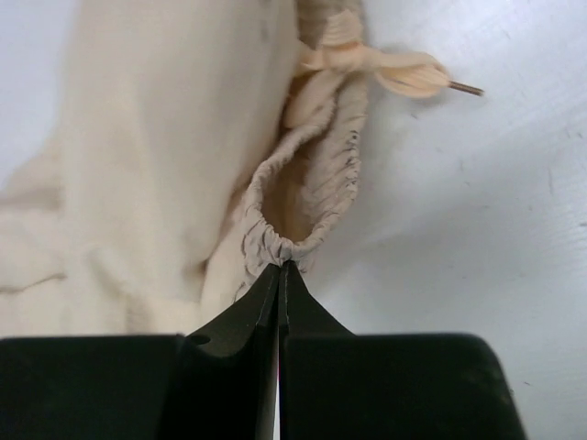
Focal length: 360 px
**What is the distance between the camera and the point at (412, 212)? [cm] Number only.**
20

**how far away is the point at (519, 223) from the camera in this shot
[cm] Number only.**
17

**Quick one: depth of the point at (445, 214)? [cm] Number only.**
19

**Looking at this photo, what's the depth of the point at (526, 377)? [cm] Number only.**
20

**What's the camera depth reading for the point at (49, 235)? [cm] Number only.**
33

